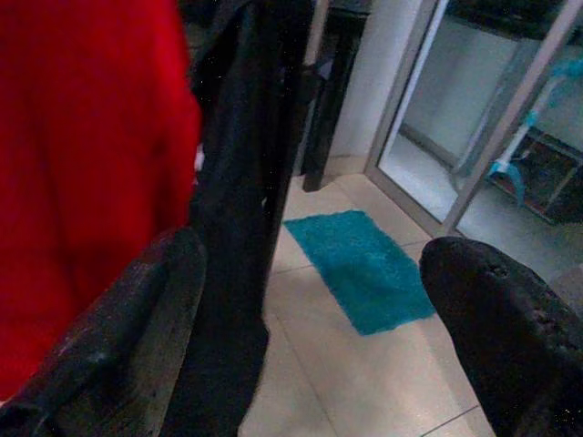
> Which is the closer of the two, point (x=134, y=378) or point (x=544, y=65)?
Point (x=134, y=378).
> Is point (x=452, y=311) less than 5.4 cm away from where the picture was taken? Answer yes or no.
No.
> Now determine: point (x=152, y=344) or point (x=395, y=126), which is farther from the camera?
Point (x=395, y=126).
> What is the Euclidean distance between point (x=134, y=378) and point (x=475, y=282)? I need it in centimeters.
6.9 cm.
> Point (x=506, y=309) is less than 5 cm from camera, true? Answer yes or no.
No.
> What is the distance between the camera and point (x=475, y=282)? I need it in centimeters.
7.9 cm.
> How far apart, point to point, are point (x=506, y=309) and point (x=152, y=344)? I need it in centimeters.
6.6 cm.
